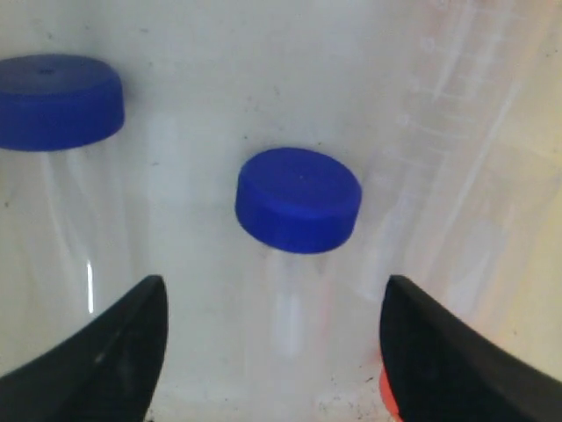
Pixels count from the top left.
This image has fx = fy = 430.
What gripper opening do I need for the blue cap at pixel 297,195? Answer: 3 centimetres.
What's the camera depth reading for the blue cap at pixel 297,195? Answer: 11 centimetres.
